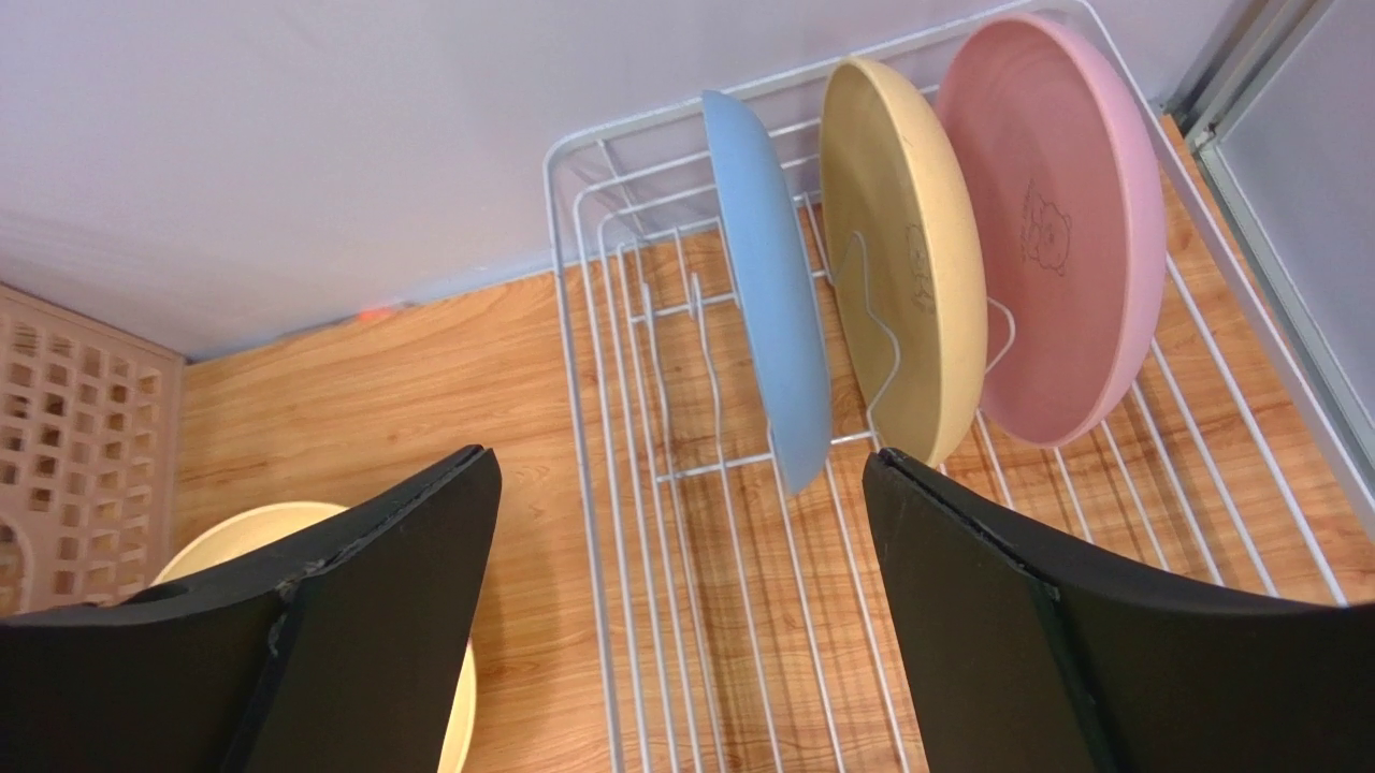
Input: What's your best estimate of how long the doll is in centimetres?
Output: I'd need a view that shows the doll, and this one doesn't.
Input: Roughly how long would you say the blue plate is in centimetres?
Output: roughly 16.3 cm
